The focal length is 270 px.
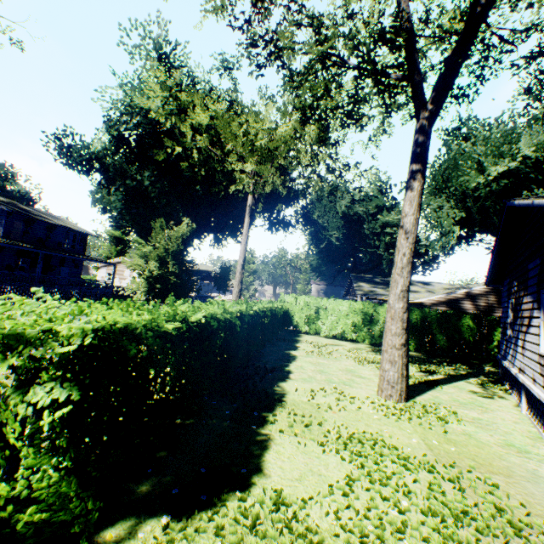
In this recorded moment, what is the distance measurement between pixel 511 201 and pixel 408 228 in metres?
3.28

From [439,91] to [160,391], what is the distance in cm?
1105

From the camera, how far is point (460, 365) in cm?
1516

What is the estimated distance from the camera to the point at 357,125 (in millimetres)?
9805

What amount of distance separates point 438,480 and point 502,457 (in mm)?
2264

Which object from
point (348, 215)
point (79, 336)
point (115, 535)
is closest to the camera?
point (79, 336)

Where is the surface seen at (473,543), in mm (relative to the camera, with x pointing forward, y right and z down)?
(3215, 2386, 3210)

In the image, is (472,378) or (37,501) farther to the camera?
(472,378)

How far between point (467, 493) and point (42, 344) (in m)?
5.95

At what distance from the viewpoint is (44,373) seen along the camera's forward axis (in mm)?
2322

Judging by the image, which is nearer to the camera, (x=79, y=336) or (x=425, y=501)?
(x=79, y=336)

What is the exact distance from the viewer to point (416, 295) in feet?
75.3

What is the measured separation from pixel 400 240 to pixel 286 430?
6.33m

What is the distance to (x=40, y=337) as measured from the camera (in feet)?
7.95

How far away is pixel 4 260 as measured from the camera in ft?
90.6

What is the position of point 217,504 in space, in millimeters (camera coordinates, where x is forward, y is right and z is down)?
(3336, -672, 2851)

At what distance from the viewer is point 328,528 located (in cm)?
319

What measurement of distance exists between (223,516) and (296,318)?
18.0 metres

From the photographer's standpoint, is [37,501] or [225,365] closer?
[37,501]

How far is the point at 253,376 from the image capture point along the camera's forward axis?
28.6ft

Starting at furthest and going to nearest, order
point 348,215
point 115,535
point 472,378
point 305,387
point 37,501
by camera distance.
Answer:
point 348,215
point 472,378
point 305,387
point 37,501
point 115,535

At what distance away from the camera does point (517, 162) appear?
801 inches

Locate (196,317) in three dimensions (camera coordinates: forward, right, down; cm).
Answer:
(506, -140, 85)
